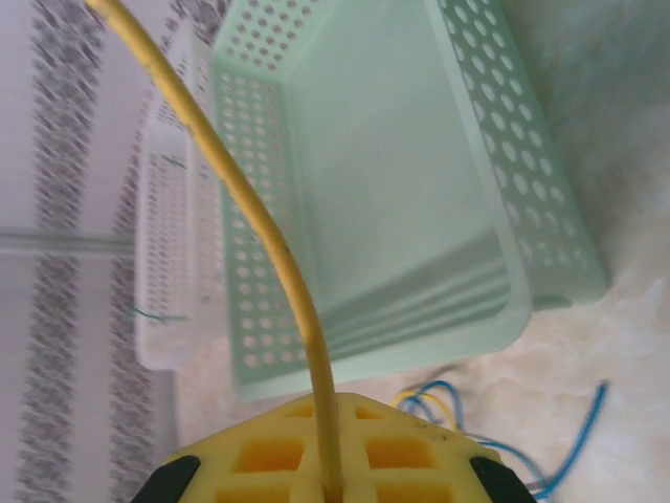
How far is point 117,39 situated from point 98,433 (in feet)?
2.14

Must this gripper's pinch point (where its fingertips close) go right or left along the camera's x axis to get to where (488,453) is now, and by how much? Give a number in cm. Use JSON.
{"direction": "right", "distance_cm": 2.4}

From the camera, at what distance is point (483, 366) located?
0.752 feet

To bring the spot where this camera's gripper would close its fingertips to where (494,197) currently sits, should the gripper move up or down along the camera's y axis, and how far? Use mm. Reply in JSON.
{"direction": "up", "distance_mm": 54}

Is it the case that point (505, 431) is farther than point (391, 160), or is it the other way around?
point (391, 160)

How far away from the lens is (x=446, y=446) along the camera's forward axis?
0.07 m

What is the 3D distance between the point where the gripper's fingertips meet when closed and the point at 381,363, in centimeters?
8.6

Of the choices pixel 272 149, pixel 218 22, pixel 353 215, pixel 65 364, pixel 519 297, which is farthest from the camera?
pixel 65 364

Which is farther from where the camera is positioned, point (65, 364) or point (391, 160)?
point (65, 364)

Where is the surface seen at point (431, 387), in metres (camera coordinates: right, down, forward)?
(0.060, 0.081, 0.254)

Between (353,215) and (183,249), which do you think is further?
(183,249)

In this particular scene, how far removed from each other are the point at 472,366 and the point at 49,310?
2.739ft

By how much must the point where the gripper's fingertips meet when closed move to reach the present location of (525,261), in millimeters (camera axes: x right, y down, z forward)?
(58, -34, 33)

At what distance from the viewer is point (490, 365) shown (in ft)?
0.74

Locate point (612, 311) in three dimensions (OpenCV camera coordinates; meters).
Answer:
(0.120, 0.024, 0.177)

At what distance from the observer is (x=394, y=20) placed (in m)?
0.30

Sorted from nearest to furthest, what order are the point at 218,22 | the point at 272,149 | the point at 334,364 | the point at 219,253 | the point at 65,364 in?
the point at 334,364, the point at 219,253, the point at 272,149, the point at 218,22, the point at 65,364

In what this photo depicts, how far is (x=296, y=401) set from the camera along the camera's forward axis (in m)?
0.08

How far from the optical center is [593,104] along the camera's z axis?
0.19 metres

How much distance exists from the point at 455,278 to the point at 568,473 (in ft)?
0.36

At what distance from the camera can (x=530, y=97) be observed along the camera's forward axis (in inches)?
7.73

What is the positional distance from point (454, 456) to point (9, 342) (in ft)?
2.97

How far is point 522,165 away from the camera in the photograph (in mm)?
160

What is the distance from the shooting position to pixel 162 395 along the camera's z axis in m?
0.82

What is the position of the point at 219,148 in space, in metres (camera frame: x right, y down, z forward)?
(-0.017, -0.016, 0.061)

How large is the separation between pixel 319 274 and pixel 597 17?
0.849ft

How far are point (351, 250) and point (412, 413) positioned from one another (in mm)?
130
